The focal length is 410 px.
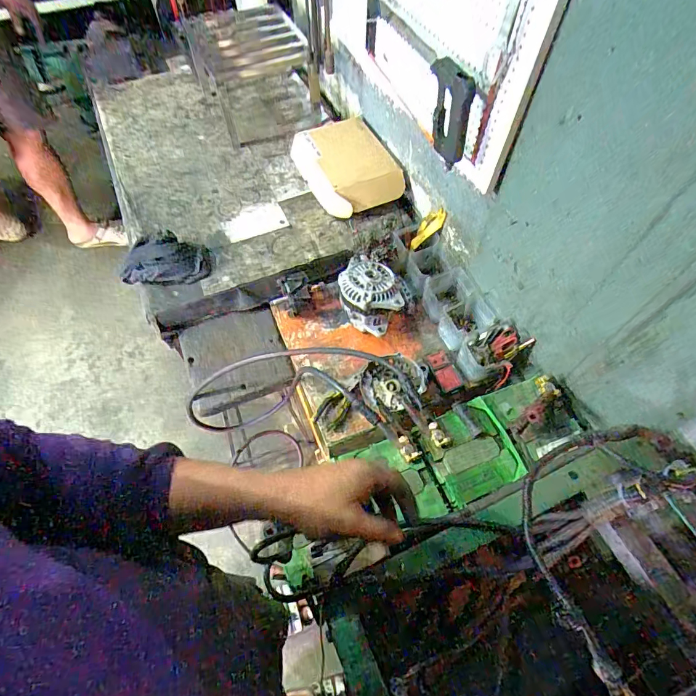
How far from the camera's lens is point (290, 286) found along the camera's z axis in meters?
0.98

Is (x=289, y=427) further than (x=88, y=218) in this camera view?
No

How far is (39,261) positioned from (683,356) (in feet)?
6.88

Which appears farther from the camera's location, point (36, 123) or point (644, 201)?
point (36, 123)

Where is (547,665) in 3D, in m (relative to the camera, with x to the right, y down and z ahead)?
(0.230, 0.366, 0.472)

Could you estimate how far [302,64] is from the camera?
1.19 m

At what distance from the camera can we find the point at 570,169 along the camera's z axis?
64.3cm

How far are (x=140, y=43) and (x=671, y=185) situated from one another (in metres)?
1.60

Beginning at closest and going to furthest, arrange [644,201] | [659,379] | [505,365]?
1. [644,201]
2. [659,379]
3. [505,365]

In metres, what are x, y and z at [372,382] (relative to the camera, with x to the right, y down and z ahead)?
(0.055, 0.079, 0.924)

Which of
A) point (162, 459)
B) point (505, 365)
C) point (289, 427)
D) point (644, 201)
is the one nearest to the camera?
point (162, 459)

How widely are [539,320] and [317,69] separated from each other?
94.8 centimetres

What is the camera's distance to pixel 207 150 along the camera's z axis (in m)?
1.29

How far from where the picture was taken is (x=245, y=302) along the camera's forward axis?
40.08 inches

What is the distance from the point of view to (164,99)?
134.4 cm

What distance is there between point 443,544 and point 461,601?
0.223 feet

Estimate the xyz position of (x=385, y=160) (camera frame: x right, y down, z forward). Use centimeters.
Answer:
(10.4, -52.3, 113.9)

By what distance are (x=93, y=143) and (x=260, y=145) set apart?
2.404 feet

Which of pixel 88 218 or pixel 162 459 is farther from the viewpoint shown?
pixel 88 218

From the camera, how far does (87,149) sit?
150.7cm

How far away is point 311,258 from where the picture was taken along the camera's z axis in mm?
1048

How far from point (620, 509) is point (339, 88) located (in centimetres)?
132.7

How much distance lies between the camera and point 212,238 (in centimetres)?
109.2
